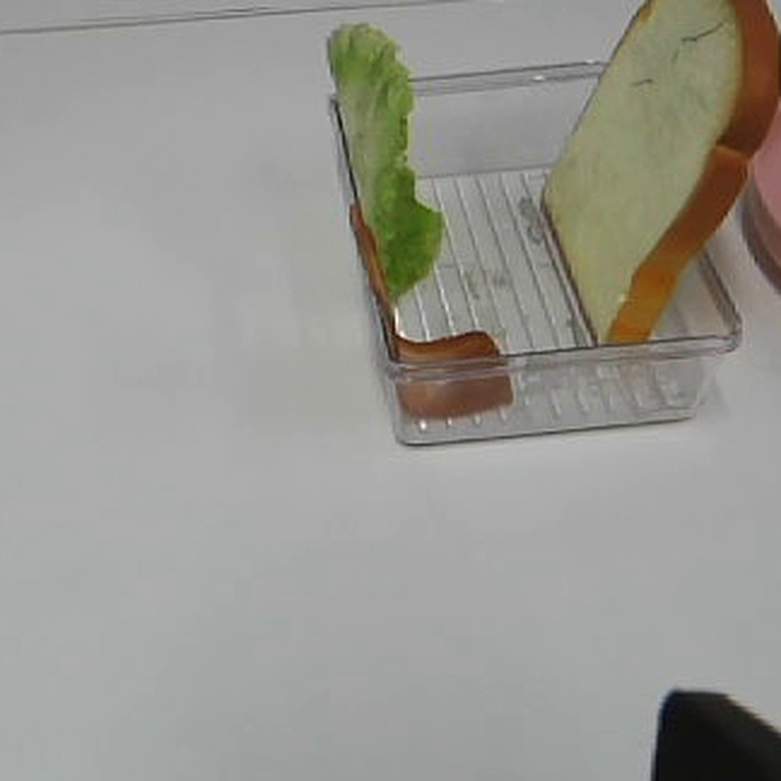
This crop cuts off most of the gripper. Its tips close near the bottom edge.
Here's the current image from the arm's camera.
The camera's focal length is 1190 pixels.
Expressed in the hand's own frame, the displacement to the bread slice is one hundred forty-seven millimetres right, twelve millimetres up and three hundred seventy-five millimetres forward.
